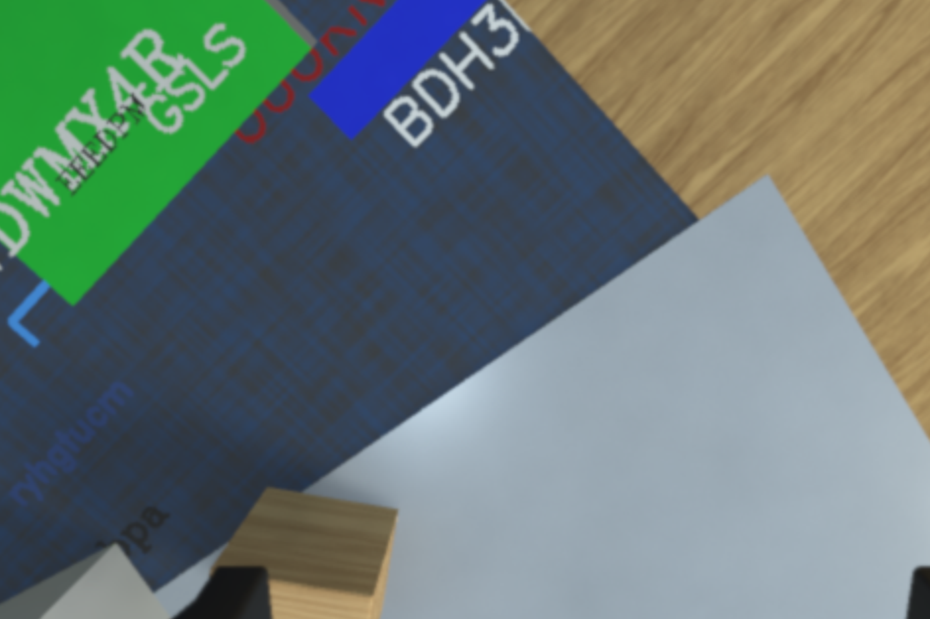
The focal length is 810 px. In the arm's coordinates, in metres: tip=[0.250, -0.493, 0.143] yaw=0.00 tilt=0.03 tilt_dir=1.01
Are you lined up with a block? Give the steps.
Block: at (318, 592)
Spot straight below the gripper: (546, 381)
Error right in the image ≈ -0.056 m
Error up in the image ≈ -0.037 m
Image right, in the arm's axes = (cos(yaw), sin(yaw)) = (cos(0.00), sin(0.00)) = (1.000, 0.000)
Image up, in the arm's axes = (-sin(yaw), cos(yaw)) = (0.000, 1.000)
Move = error right · image right + error up · image up = -0.056 · (1.000, 0.000) + (-0.037) · (0.000, 1.000) = (-0.056, -0.037) m
Goal = tip + move = (0.250, -0.493) + (-0.056, -0.037) = (0.194, -0.530) m
Distance to move = √((-0.056)² + (-0.037)²) = 0.067 m
Lined up (within 0.02 m)? 0.067 ≥ 0.02, so no
